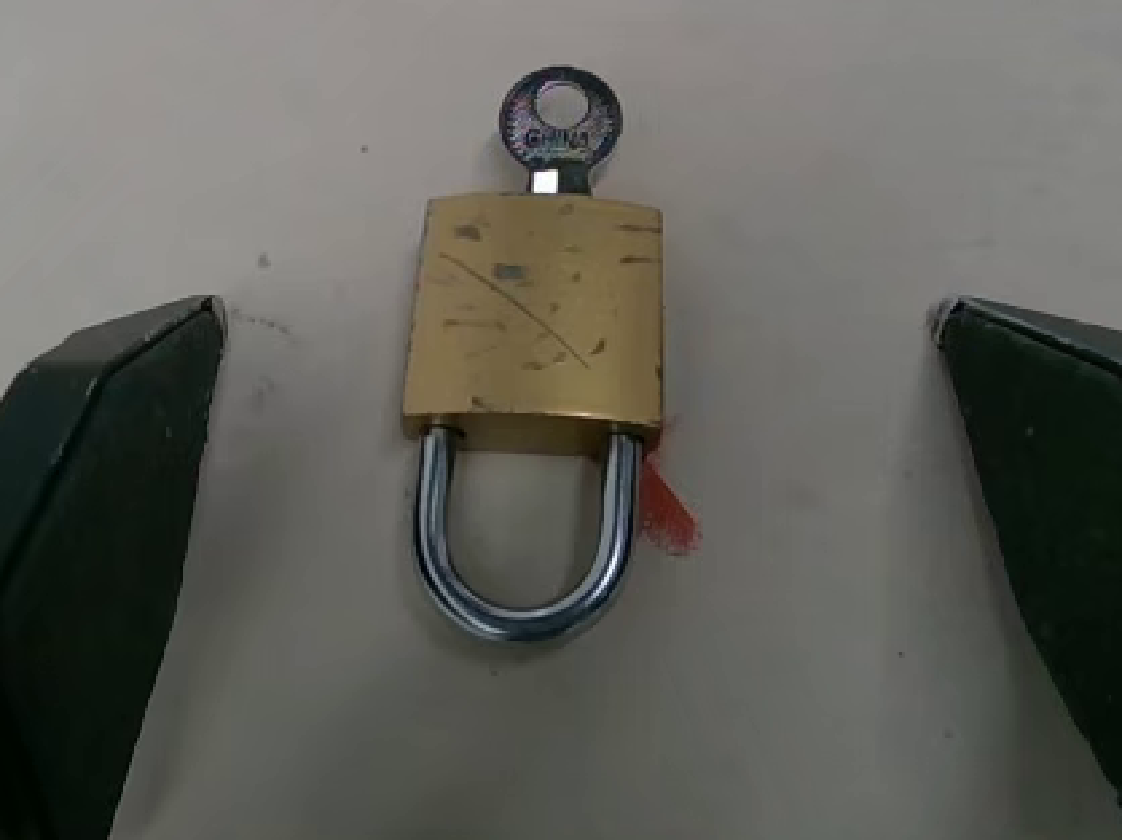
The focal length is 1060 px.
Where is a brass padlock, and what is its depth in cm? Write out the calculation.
Location: (538, 280)
Edge pixels: (532, 73), (532, 640)
Apparent size = 640 - 73 = 567 px
Real size ~ 5.6 cm
Distance from the camera = focal length * real size / apparent size = 1060 * 5.6 / 567 = 10.5 cm
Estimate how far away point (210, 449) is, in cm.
10.0
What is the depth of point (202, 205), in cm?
11.1
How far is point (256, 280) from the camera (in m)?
0.107
